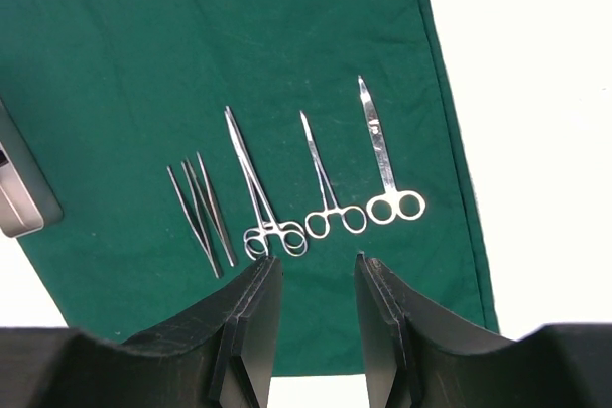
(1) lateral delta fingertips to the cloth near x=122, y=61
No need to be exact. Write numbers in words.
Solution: left: twenty centimetres
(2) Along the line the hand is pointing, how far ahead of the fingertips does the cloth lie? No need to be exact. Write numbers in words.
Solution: twenty-nine centimetres
